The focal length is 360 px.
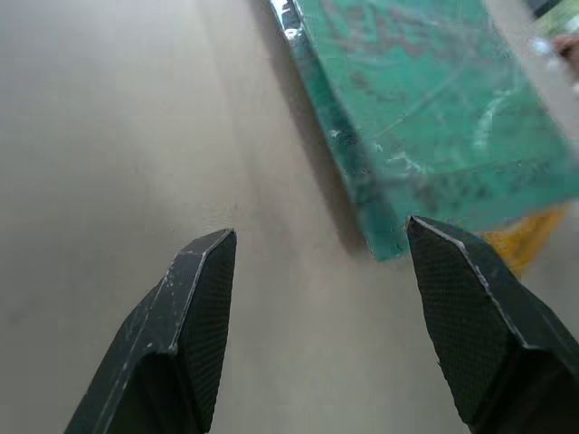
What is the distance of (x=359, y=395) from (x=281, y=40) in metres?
0.171

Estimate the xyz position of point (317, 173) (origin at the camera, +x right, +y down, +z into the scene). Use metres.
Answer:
(0.012, -0.020, 0.161)

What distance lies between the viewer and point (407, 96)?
0.191m

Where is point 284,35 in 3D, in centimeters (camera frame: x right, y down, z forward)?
(-0.3, -9.6, 18.6)

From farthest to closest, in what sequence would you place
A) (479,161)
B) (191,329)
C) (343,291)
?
(479,161), (343,291), (191,329)

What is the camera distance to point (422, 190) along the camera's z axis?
169 millimetres

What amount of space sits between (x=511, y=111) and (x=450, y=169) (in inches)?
3.33

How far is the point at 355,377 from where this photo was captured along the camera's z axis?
0.409 ft

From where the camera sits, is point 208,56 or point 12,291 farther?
point 208,56

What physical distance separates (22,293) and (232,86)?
11.3cm

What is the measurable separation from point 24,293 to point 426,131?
18.1 centimetres

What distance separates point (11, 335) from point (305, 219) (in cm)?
10.1

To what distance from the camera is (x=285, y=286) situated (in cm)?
12.8

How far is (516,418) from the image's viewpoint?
0.201 ft

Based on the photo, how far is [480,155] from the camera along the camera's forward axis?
20.0 cm

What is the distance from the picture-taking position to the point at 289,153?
159 millimetres

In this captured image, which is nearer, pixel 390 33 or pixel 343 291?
pixel 343 291

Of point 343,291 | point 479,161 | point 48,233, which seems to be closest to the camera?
point 48,233

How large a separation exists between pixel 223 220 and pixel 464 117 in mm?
154

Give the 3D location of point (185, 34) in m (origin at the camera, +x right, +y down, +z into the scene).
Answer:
(-0.046, -0.082, 0.158)

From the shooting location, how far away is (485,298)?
6.4 centimetres

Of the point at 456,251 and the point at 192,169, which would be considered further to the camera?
the point at 192,169

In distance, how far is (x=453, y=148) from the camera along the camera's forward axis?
0.625ft
